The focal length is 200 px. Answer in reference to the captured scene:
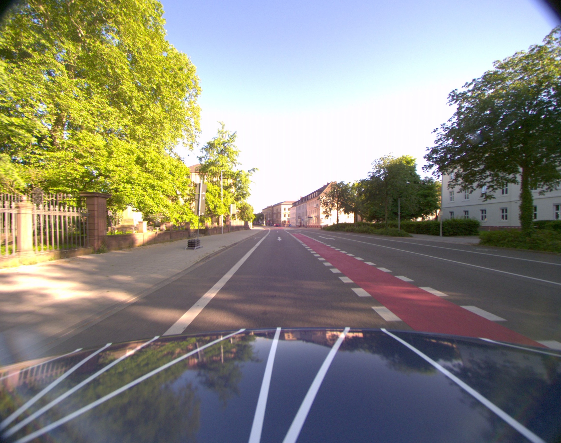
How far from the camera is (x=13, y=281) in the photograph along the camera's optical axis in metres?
5.32

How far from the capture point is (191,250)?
11.0 meters

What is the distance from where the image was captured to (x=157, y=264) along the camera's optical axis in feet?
26.1

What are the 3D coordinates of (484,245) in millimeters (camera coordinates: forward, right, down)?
(13096, 13079, 1568)

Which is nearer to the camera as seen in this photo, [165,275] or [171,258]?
[165,275]

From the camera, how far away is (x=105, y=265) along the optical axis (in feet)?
24.3

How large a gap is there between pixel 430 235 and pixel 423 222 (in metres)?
3.01

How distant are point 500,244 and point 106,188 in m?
23.4

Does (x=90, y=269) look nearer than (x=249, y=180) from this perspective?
Yes

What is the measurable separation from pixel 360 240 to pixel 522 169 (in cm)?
1004

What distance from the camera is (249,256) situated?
1016cm

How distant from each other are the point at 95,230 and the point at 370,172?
83.3 feet

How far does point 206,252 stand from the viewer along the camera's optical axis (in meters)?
10.8

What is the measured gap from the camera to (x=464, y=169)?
13.7 meters

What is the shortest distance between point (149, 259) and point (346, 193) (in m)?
37.0

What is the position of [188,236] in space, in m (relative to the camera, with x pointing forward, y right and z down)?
(17.82, -8.16, 1.36)

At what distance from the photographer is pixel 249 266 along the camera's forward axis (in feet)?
25.5

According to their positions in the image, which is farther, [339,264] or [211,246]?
[211,246]

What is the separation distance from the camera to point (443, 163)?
13.2m

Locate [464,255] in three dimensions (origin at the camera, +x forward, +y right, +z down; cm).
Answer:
(965, 874, 163)

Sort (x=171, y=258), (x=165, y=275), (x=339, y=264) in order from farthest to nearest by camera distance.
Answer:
(x=171, y=258) → (x=339, y=264) → (x=165, y=275)

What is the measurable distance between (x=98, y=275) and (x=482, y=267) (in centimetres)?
1262

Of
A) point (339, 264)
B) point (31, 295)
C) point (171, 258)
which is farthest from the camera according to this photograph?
point (171, 258)
